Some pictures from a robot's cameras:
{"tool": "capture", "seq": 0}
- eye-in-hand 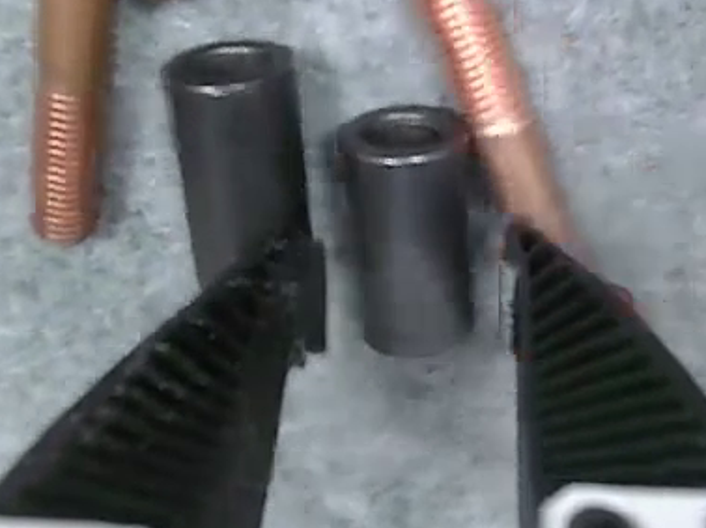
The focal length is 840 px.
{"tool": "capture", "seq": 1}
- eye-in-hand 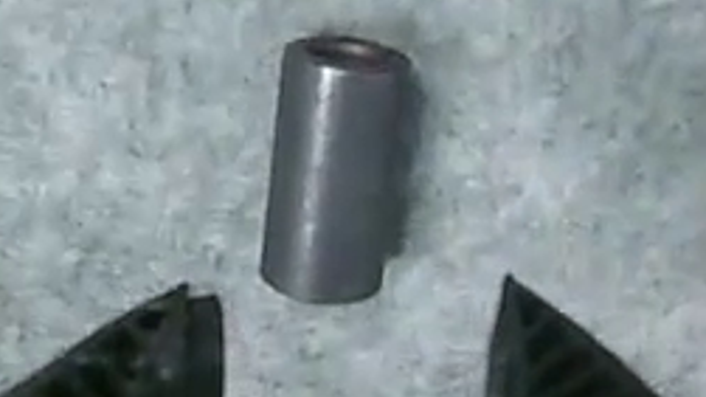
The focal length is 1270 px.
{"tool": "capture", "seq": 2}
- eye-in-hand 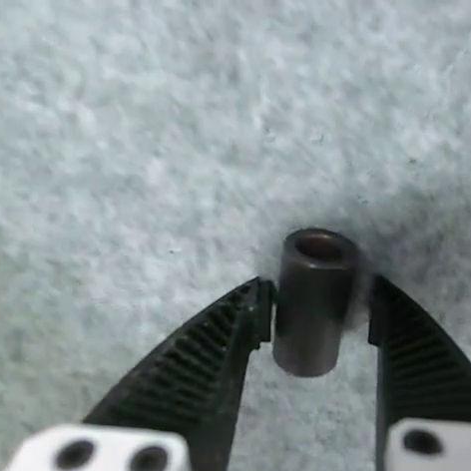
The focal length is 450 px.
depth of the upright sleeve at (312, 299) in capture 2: 12cm
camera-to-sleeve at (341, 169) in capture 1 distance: 17cm
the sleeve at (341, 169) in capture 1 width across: 2cm
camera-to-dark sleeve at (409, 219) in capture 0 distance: 11cm
